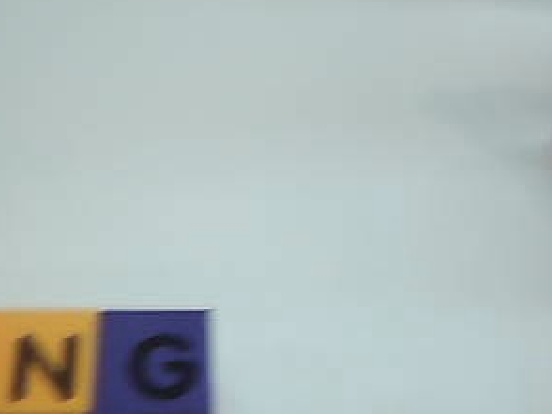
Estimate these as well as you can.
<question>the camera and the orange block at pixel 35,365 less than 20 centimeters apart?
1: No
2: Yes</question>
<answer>1</answer>
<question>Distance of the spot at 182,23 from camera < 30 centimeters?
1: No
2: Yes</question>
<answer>1</answer>
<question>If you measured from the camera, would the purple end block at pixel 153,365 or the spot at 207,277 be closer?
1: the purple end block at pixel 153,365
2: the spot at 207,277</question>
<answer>1</answer>
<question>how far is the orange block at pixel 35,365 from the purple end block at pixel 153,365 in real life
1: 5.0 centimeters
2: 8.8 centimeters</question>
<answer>1</answer>
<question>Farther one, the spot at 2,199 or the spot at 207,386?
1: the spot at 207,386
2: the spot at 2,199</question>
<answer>2</answer>
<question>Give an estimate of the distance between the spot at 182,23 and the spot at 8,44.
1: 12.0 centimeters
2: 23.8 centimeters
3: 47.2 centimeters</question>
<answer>1</answer>
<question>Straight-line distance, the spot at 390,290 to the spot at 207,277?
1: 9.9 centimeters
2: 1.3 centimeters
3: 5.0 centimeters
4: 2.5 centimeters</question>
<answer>1</answer>
